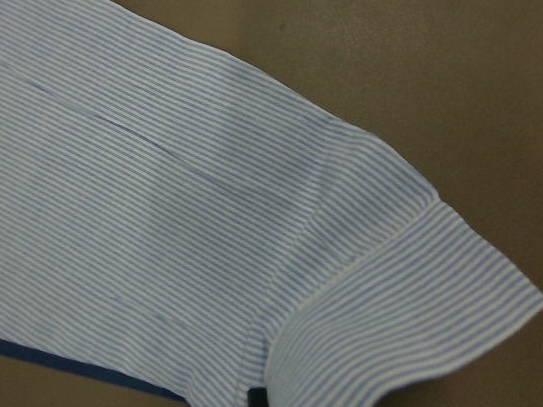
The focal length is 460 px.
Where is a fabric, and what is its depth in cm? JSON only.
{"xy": [139, 209], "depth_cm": 21.0}
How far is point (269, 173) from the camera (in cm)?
20.3
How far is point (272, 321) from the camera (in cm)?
19.7
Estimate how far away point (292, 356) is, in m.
0.180
